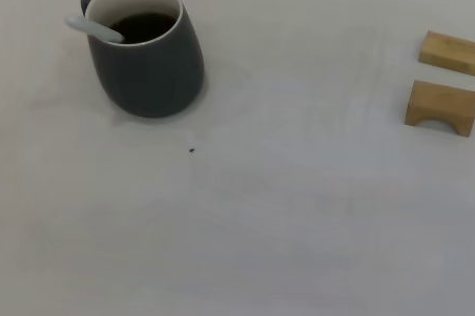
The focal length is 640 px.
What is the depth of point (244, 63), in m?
0.616
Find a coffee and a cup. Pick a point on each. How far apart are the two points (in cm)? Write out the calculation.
Coffee: pixel (138, 28), depth ≈ 56.4 cm
Cup: pixel (152, 77), depth ≈ 53.3 cm
Gap in the image plane ≈ 5.4 cm
Depth gap = 56.4 - 53.3 = 3.1 cm
Distance = √(gap in the image plane² + depth gap²) = √(5.4² + 3.1²) = 6.2 cm
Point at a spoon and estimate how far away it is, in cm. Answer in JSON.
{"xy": [80, 23], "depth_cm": 51.0}
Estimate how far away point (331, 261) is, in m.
0.515
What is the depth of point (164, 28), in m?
0.561
